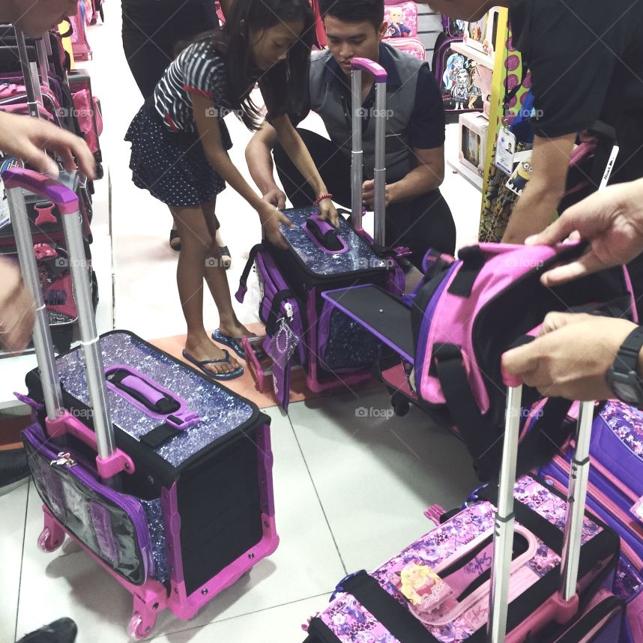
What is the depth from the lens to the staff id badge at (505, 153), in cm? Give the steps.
Edges: (507, 128), (503, 173)
Actual size across the view ≈ 19.5 cm
Apparent size = √((507 − 503)² + (173 − 128)²) = 45 px
Focal length ≈ 780 px
Depth = focal length × actual size / apparent size = 780 × 19.5 / 45 = 338.0 cm
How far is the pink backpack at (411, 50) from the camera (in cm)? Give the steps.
Edges: (388, 39), (427, 59)
Actual size across the view ≈ 25.7 cm
Apparent size = √((427 − 388)² + (59 − 39)²) = 44 px
Depth = focal length × actual size / apparent size = 780 × 25.7 / 44 = 455.6 cm
